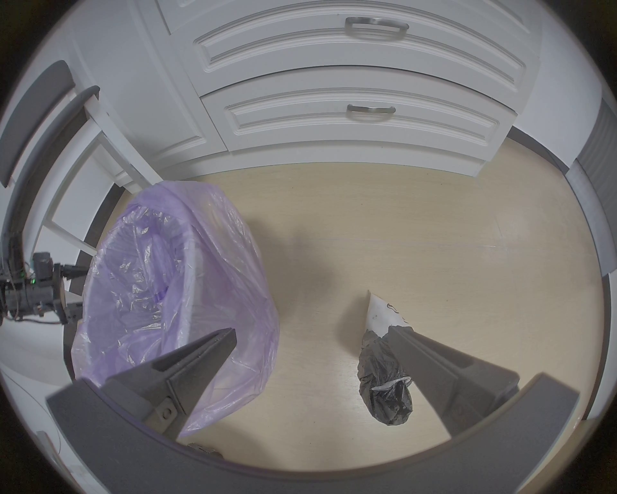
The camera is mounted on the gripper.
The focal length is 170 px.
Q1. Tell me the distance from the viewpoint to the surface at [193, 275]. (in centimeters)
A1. 9.6 cm

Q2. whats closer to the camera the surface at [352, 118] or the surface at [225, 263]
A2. the surface at [225, 263]

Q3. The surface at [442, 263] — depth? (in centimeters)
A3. 29.8 cm

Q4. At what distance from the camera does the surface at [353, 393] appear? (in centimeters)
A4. 22.7 cm

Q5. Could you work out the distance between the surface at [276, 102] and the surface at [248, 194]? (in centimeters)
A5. 25.4 cm

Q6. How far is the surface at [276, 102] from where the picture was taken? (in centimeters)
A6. 30.5 cm

